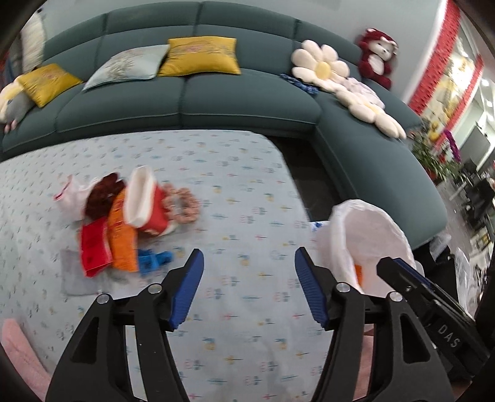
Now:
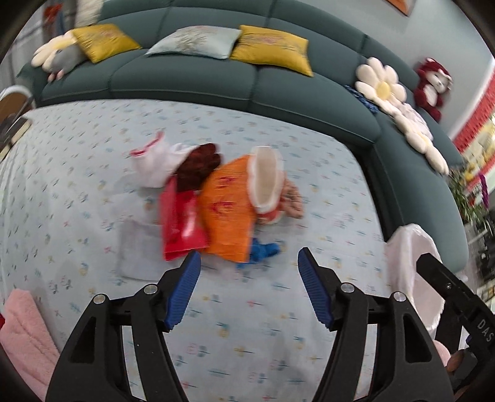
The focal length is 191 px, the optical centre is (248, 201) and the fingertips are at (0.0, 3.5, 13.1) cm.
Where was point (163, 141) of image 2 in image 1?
[73, 182]
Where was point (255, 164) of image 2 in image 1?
[131, 185]
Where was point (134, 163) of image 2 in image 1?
[58, 204]
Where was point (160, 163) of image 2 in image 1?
[75, 200]
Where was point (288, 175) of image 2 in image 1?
[189, 183]
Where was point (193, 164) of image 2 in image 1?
[97, 196]
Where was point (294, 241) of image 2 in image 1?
[192, 246]
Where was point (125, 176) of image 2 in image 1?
[62, 214]
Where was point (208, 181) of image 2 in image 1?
[112, 206]
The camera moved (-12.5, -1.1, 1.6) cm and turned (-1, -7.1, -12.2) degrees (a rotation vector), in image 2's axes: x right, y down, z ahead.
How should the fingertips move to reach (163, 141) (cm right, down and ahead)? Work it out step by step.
Same point in image 1: (73, 182)
Lens distortion: too large to triangulate
Estimated depth ≈ 22.0 cm
Right of the camera ≈ -11.0 cm
Down from the camera ≈ -7.7 cm
From the fingertips = (right, down, depth) - fingertips = (-11.0, -7.7, 22.0) - (0.0, 3.5, 13.1) = (-11.0, -11.2, 8.9) cm
Between the fingers? no
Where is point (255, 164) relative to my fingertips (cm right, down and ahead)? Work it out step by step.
Same point in image 1: (131, 185)
Lens distortion: too large to triangulate
Estimated depth ≈ 22.0 cm
Right of the camera = (x - centre x) · depth / focal length = (255 - 248) · 22.0 / 191 = 0.8 cm
Down from the camera = (y - centre y) · depth / focal length = (164 - 201) · 22.0 / 191 = -4.3 cm
From the fingertips = (right, down, depth) - fingertips = (0.8, -4.3, 22.0) - (0.0, 3.5, 13.1) = (0.8, -7.8, 8.9) cm
Between the fingers? no
